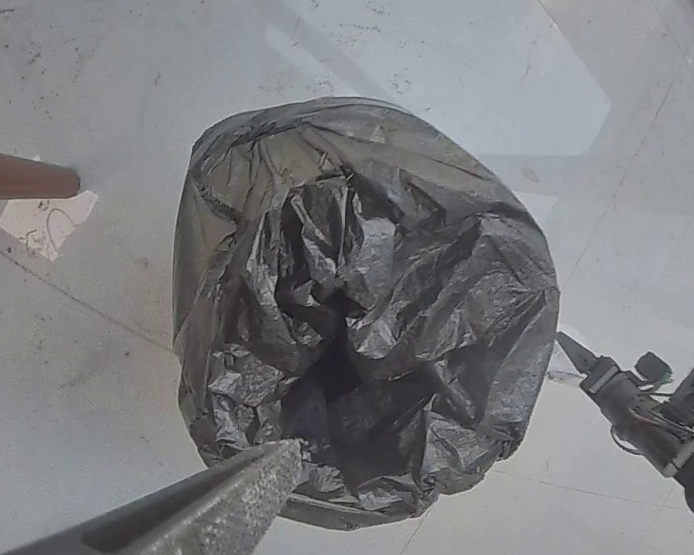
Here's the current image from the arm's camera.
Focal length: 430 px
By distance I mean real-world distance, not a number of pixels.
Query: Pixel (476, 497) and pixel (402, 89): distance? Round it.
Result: Roughly 0.63 metres
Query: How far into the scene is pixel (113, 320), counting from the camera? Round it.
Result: Roughly 0.43 metres
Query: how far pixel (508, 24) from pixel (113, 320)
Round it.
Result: Roughly 0.57 metres
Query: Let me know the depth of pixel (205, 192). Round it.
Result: Roughly 0.22 metres
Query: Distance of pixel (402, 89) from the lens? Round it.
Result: Roughly 0.46 metres
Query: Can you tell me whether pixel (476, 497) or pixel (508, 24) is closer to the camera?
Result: Pixel (508, 24)
